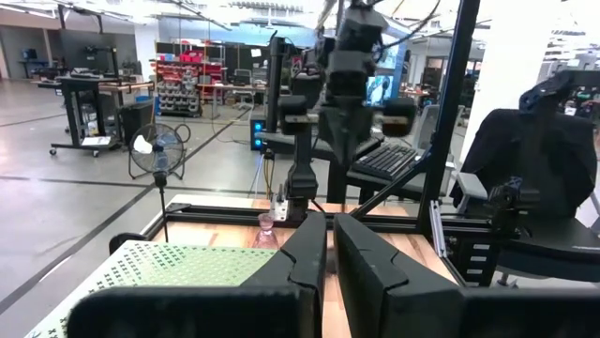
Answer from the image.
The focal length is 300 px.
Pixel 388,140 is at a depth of 1.31 m.
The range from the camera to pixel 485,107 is 2.82 m.
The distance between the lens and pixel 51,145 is 3.13 m.
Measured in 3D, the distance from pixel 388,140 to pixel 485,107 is 2.08 m.
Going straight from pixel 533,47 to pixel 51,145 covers 4.64 m.
